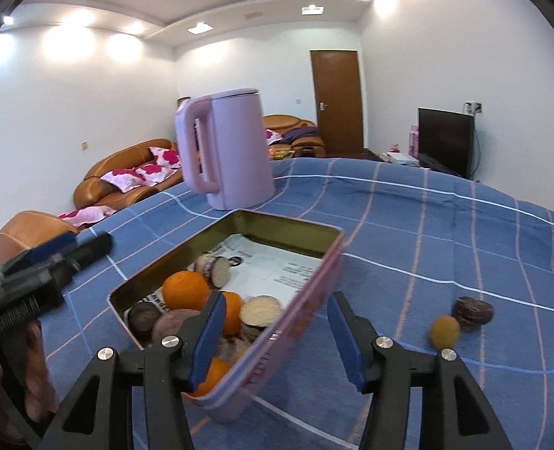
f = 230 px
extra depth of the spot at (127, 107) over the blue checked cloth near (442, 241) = 2.258 m
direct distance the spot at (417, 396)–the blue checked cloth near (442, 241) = 0.219 m
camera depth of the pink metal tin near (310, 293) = 0.167 m
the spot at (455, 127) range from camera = 1.124 m
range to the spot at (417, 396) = 0.104 m
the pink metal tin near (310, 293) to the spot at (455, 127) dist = 1.695 m
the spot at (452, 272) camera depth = 0.203 m
